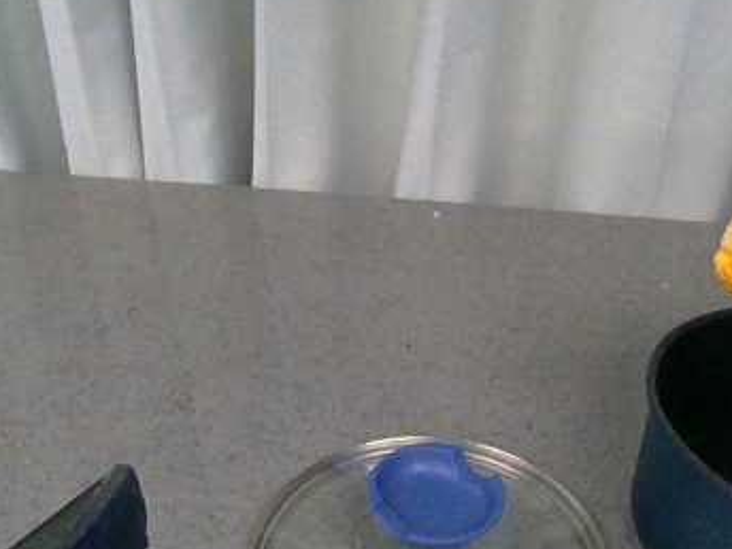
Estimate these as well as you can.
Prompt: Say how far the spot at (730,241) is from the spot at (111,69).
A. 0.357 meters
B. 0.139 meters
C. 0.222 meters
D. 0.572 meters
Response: D. 0.572 meters

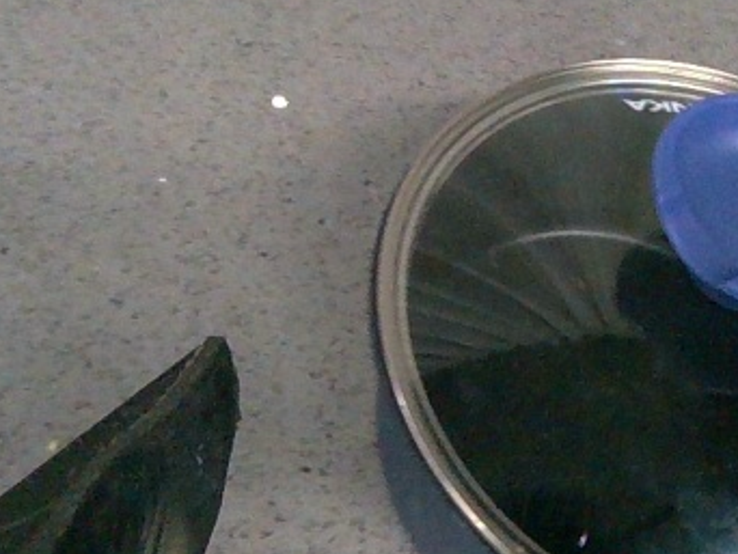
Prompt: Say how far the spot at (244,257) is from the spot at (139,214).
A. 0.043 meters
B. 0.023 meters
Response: A. 0.043 meters

